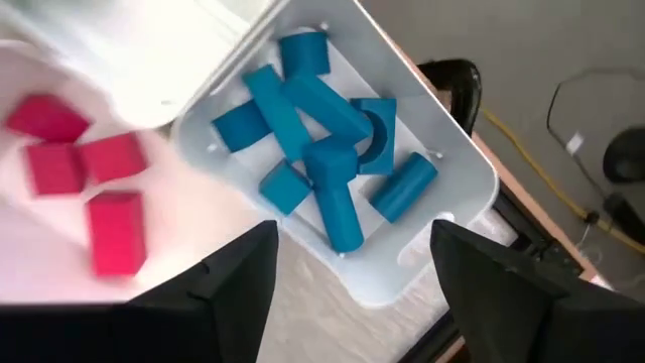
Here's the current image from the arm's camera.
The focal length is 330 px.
Point (x=271, y=328) has a depth from the camera of 324 mm.
The vector from point (x=116, y=258) to point (x=560, y=326) has a length of 276 mm.
Out of point (x=359, y=36) and point (x=73, y=64), the one further from the camera is point (x=359, y=36).
